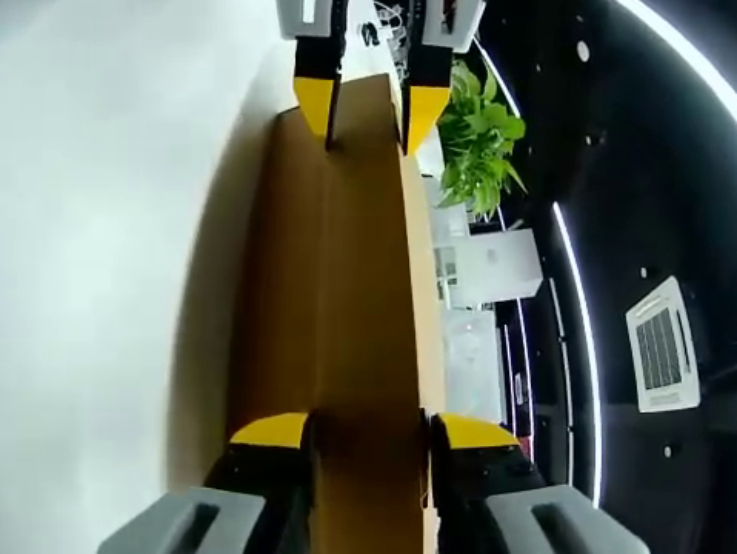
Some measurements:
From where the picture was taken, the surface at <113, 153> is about 9 centimetres away.
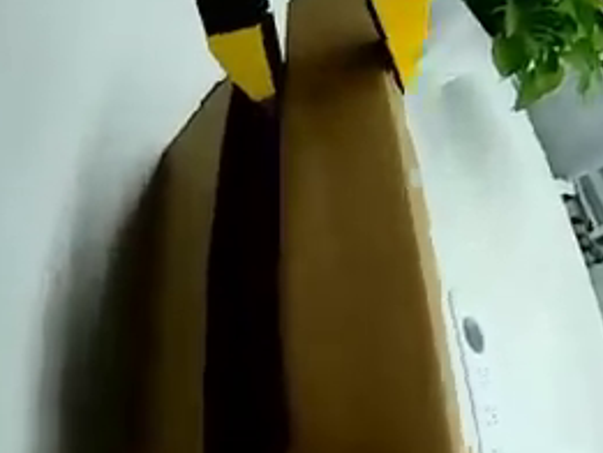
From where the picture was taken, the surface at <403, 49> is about 18 centimetres away.
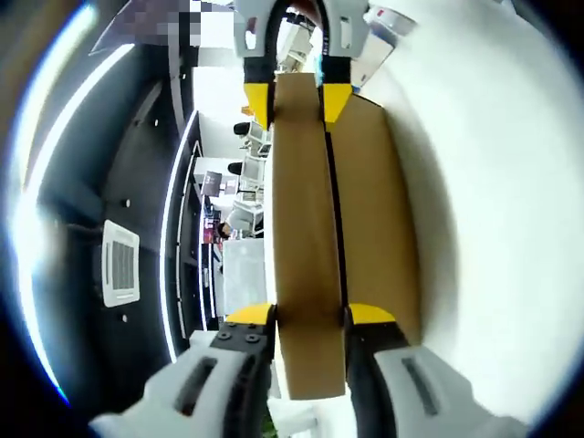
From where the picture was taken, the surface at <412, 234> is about 17 centimetres away.
